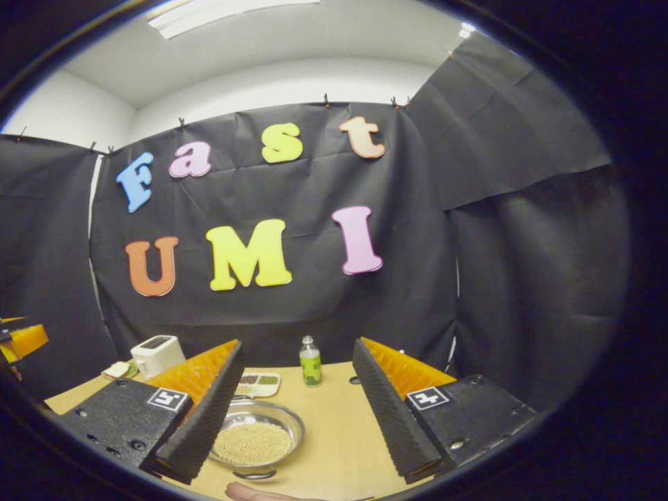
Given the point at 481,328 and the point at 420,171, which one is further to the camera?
the point at 420,171

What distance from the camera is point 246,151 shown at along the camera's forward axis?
3.052 ft

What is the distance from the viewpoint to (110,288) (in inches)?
24.26

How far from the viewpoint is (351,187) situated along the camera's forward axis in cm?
94.7

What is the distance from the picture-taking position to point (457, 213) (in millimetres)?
831

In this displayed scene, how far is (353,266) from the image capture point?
89.8cm

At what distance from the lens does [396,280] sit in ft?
3.001

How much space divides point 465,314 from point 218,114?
1752 millimetres

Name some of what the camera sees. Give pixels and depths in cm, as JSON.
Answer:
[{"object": "bottle", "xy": [309, 361], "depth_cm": 58.8}, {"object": "divided dish", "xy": [258, 384], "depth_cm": 59.0}]

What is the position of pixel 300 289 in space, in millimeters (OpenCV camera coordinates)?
(-130, 179, 882)

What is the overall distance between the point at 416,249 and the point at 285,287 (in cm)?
57.7

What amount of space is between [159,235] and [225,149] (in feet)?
1.885

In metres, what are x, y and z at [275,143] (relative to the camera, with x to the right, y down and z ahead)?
(-0.264, -0.596, 0.957)

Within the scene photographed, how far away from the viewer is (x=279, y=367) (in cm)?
84.2

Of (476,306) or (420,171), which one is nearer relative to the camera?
(476,306)

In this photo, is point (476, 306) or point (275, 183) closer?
point (476, 306)

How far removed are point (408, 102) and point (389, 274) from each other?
3.539ft

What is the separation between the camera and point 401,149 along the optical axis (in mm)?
957
